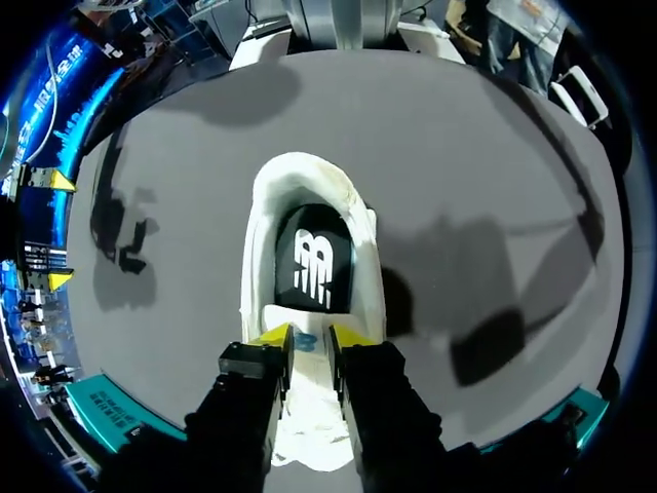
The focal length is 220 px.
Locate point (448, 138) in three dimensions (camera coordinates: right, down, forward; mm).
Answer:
(147, -122, 195)

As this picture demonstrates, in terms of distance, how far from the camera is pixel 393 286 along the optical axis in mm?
192

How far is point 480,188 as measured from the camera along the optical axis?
0.607ft

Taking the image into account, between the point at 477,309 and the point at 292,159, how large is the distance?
0.731ft

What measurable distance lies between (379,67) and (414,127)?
0.116 metres

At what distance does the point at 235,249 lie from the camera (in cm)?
21.9

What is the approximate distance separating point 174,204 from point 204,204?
58mm

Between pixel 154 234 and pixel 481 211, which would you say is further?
pixel 154 234

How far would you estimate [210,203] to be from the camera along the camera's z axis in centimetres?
22.9

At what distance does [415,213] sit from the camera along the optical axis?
0.640ft

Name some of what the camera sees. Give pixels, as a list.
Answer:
- black insole [313, 269]

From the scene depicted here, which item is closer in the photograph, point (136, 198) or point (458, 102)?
point (458, 102)

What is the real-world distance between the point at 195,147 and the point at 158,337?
0.900ft

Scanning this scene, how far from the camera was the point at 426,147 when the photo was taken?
19.8 centimetres

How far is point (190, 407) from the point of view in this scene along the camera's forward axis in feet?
0.698

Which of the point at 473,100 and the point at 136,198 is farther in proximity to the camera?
the point at 136,198

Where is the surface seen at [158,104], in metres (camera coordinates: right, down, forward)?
(-0.326, -0.285, 0.279)

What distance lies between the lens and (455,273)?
18.3 cm
